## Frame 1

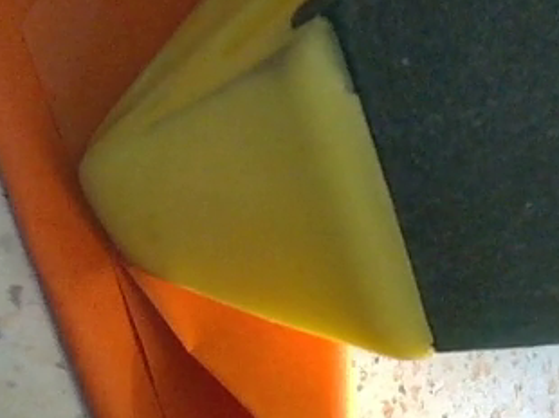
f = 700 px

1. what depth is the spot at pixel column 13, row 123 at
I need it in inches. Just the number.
3.2
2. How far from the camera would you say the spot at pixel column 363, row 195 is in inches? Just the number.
2.4
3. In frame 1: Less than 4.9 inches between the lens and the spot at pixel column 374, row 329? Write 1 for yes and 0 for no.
1
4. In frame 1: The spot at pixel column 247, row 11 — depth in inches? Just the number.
2.9
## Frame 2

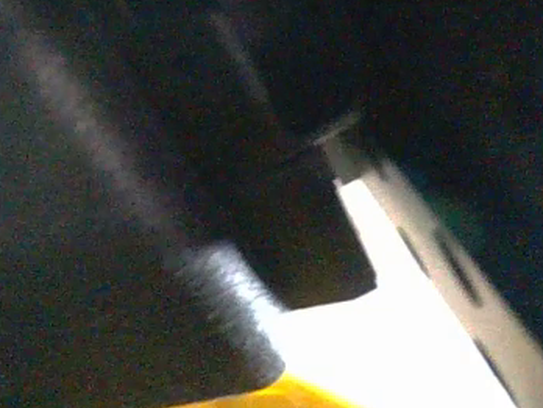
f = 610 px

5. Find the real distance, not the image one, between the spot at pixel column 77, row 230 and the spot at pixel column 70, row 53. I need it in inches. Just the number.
0.5
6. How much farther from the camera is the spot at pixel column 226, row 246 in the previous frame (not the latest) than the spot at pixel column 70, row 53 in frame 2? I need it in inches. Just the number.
1.4
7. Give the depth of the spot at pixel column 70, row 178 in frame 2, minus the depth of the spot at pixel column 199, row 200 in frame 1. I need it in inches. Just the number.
-1.2
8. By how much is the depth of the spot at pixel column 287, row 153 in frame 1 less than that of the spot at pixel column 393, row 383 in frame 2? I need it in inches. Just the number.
4.2
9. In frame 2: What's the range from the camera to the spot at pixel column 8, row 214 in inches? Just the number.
1.6
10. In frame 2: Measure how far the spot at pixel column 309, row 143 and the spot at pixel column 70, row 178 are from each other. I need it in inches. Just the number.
0.8
